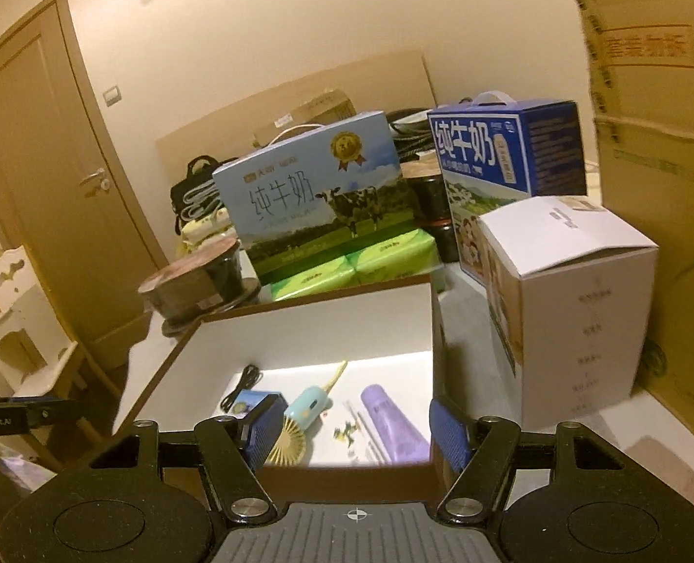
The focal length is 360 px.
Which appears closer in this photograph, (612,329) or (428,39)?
(612,329)

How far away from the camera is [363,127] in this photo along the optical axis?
51.4cm

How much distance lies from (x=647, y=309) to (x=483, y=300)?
0.298m

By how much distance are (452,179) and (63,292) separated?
203.0 cm

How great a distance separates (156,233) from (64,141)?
0.739 meters

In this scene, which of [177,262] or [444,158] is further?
[177,262]

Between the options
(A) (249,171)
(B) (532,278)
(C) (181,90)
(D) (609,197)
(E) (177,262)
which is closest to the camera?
(B) (532,278)

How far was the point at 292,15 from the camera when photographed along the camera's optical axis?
1367 millimetres

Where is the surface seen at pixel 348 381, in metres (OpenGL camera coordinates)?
(0.002, -0.132, -0.468)

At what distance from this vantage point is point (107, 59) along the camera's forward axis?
122.6cm

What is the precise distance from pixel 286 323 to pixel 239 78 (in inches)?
57.08

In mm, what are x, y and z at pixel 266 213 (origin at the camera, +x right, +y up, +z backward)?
(-122, 104, -541)

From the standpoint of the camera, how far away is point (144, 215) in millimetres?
1595

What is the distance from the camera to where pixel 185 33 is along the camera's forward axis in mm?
1286

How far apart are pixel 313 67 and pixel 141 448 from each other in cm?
177.9

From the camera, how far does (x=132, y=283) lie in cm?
169.8

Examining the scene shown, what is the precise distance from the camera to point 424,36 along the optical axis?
4.769ft

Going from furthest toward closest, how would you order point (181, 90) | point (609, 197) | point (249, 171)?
point (181, 90) → point (249, 171) → point (609, 197)

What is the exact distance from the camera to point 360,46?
4.919 feet

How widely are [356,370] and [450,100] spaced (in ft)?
5.018

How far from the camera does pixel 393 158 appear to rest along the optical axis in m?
0.540

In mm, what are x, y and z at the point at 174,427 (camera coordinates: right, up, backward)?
(-226, -185, -410)

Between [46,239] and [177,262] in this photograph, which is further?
[46,239]
